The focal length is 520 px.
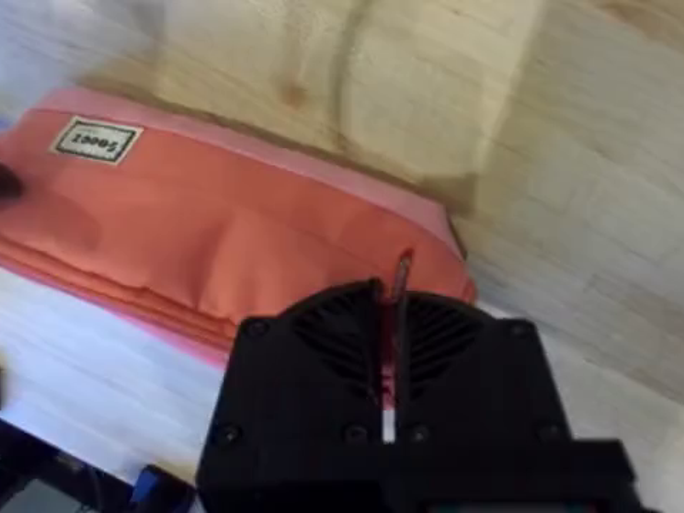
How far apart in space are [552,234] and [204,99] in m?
0.175

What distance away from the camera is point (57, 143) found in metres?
0.234

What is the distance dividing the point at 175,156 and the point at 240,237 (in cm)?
5.0

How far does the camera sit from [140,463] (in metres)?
0.427

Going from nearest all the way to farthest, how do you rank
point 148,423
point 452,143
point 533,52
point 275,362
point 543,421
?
1. point 543,421
2. point 275,362
3. point 533,52
4. point 452,143
5. point 148,423

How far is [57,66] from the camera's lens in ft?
0.882

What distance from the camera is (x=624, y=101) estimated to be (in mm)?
198

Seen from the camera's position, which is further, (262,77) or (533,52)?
(262,77)

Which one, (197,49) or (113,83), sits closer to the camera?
(197,49)

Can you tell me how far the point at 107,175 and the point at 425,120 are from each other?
0.135m

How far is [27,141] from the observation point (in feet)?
0.782

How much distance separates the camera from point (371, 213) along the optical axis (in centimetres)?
21.8

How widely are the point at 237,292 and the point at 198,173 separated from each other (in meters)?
0.054

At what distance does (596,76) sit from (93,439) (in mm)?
431

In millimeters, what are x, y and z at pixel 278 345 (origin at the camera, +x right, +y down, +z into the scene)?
(-18, 26, 153)

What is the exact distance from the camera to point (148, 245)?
0.669 ft

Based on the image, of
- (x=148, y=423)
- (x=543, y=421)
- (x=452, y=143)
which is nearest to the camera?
(x=543, y=421)

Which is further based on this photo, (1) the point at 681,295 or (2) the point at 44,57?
(2) the point at 44,57

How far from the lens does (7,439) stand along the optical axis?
6.616 ft

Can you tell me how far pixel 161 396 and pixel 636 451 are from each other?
0.304m

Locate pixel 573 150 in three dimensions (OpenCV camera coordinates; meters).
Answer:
(0.098, -0.045, 0.212)

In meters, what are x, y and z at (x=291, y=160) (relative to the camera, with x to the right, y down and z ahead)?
(-0.022, -0.043, 0.232)

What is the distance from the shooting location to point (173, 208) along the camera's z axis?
0.210m
